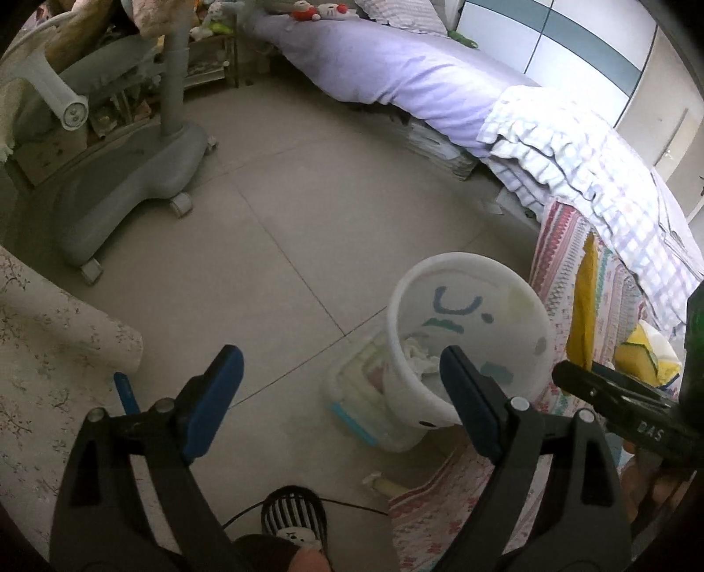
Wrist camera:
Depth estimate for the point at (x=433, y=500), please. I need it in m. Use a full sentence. The camera is separated from the point at (x=433, y=500) by 0.214 m.
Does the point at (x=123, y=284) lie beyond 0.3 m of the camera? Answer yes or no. Yes.
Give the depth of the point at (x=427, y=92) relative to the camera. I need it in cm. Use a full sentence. The distance from the camera to the point at (x=427, y=92) is 56.1 cm.
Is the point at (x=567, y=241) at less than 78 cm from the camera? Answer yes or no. Yes.
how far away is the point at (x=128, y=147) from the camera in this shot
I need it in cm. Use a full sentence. From the viewpoint of this photo, the point at (x=128, y=147) is 60.0 cm away.
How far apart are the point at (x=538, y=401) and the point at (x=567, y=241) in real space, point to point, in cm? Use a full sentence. The segment joining the point at (x=538, y=401) and the point at (x=567, y=241) has a length of 27.6 cm.
